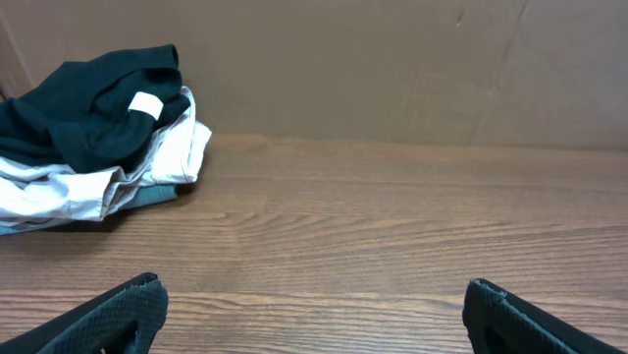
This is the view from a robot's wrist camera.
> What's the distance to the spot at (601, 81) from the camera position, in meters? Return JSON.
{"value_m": 0.578}
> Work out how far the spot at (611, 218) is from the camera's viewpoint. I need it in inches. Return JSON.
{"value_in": 17.4}
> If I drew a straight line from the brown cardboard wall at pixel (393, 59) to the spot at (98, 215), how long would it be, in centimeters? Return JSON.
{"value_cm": 47.9}
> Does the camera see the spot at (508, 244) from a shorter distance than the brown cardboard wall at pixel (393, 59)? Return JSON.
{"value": true}
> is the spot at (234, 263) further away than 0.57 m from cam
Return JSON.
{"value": false}
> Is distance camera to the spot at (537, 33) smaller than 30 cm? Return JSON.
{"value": false}
